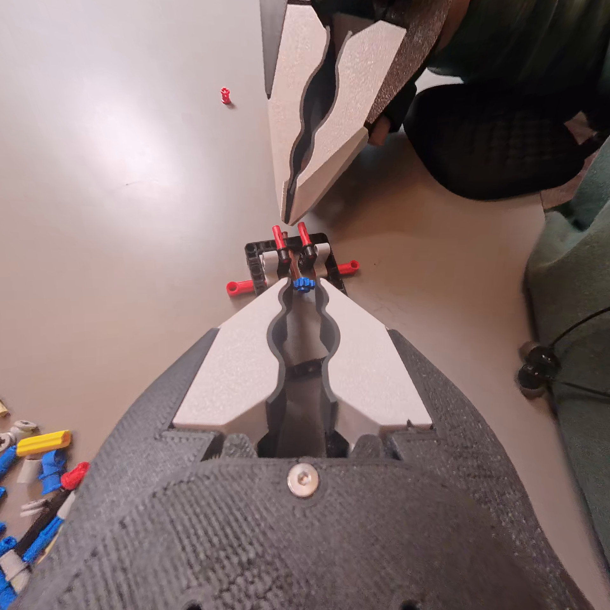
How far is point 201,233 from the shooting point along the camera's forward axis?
0.168 m

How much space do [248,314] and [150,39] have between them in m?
0.283

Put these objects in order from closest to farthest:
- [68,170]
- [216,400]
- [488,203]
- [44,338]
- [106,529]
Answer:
[106,529]
[216,400]
[44,338]
[68,170]
[488,203]

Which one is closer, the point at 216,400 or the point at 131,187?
the point at 216,400

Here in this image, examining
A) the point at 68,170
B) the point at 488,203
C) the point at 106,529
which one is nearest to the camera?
the point at 106,529

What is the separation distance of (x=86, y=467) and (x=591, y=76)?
445 millimetres

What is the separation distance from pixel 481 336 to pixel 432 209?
10.9cm

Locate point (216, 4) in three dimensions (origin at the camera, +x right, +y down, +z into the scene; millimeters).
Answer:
(-88, -300, 255)

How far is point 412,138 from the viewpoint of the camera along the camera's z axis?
234 millimetres

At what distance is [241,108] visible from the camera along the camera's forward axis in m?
0.213

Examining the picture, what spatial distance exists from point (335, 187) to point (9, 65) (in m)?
0.250

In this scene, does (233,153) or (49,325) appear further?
(233,153)

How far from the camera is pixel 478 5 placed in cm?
17.1

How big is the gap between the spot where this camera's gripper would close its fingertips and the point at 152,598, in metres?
0.131

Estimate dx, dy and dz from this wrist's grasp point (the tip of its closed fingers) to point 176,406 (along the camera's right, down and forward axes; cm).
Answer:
(-3.4, 4.1, -8.5)

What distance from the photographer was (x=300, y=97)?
0.443 feet

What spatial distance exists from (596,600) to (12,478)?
0.294m

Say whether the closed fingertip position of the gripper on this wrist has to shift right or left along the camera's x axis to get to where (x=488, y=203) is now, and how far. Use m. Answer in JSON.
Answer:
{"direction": "right", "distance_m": 0.164}

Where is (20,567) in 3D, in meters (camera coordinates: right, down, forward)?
(-0.110, 0.101, 0.099)

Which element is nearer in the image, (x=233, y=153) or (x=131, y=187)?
(x=131, y=187)

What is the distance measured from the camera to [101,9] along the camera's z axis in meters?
0.222

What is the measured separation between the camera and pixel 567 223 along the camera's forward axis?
0.219 m

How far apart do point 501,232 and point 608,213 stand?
62mm

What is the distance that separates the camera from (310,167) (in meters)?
0.140

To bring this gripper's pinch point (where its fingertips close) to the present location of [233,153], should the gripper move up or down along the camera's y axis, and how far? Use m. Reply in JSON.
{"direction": "up", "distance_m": 0.102}

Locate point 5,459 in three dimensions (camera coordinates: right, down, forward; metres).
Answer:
(-0.127, 0.066, 0.109)

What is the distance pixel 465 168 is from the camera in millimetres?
214
